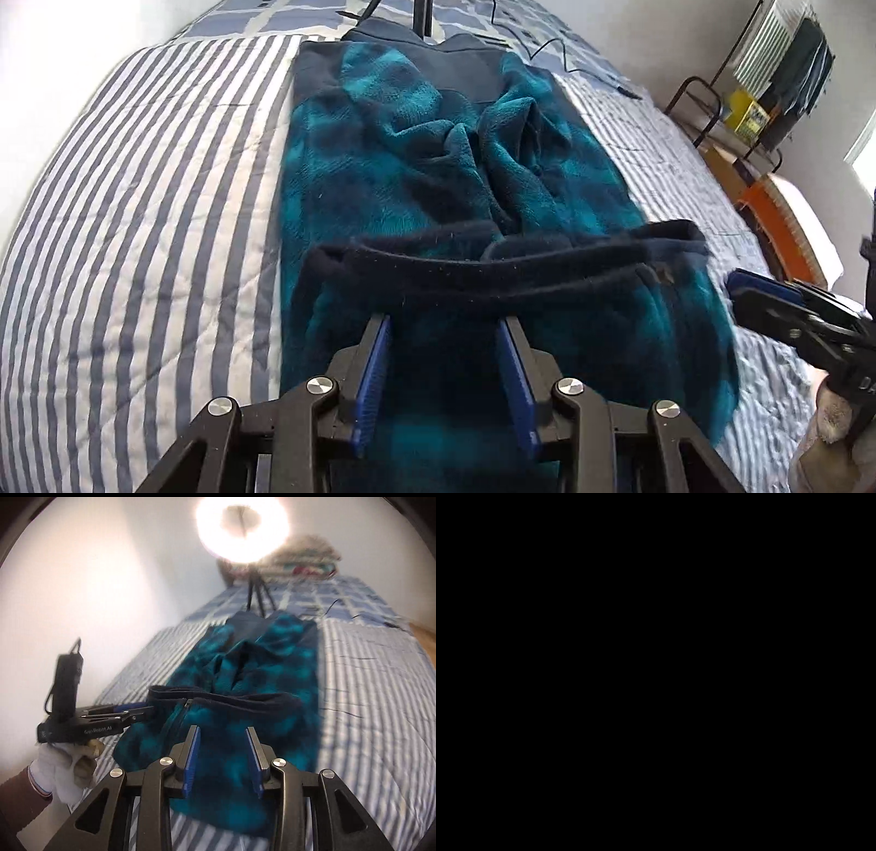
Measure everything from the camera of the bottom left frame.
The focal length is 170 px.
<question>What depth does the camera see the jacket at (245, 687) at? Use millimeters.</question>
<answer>272 mm</answer>
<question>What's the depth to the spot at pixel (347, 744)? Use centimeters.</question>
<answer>16.5 cm</answer>
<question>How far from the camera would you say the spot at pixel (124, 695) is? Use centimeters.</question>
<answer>39.5 cm</answer>
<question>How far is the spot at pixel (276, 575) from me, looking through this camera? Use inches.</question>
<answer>32.7 in</answer>
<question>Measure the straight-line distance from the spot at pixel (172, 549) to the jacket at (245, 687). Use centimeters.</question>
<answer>78.3 cm</answer>
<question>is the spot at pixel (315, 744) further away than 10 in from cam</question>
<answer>no</answer>
